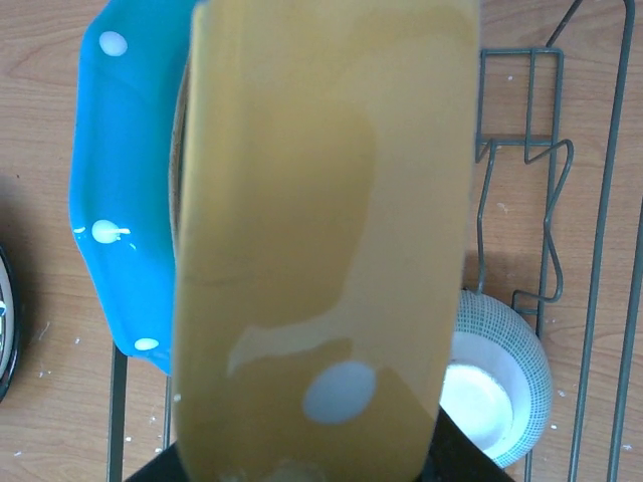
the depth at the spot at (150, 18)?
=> The distance from the camera to the spot at (150, 18) is 12.0 cm.
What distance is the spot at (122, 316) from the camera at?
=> The distance between the lens and the spot at (122, 316) is 13.4 cm.
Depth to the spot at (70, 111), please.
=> The estimated depth of the spot at (70, 111) from the camera is 34.7 cm.
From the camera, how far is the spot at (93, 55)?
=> The distance from the camera to the spot at (93, 55) is 11.1 cm.
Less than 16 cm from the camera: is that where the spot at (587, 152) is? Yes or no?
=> No
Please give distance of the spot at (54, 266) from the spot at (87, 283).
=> The spot at (54, 266) and the spot at (87, 283) sit about 3.9 cm from each other.
